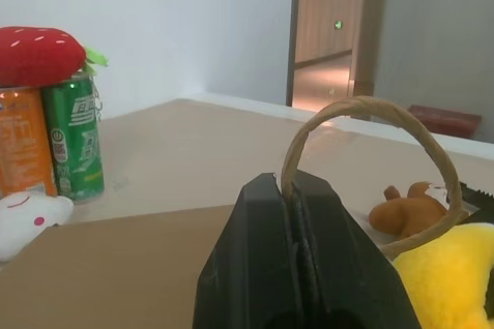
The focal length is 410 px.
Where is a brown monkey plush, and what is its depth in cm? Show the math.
Position in the image: (411, 210)
Edge pixels: (375, 229), (427, 194)
Span in pixels = √((427 − 375)² + (229 − 194)²) = 63 px
Real span ≈ 6.5 cm
Depth = focal length × real span ÷ span in pixels = 410 × 6.5 ÷ 63 = 42.3 cm
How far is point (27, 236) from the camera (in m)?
0.371
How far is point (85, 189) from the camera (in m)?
0.467
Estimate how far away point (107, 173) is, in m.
0.549
